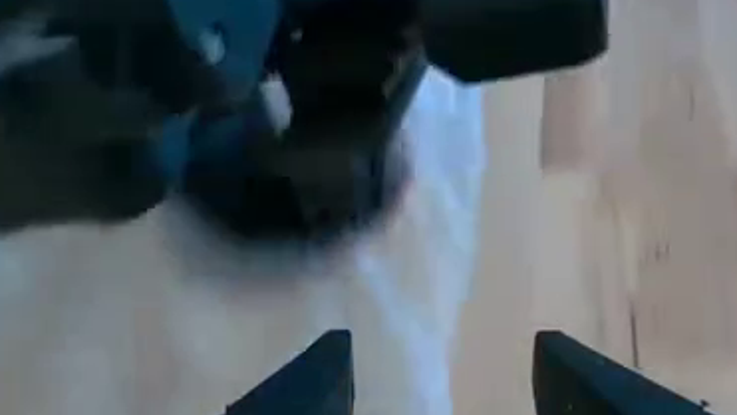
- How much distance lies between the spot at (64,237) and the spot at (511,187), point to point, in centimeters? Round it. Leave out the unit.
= 27
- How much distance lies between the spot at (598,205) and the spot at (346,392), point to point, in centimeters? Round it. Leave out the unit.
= 24
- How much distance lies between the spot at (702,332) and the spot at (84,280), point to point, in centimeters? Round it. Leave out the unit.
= 32
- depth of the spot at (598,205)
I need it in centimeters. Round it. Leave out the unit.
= 30
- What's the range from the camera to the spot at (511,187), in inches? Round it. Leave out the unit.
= 13
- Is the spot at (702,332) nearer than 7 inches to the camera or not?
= No
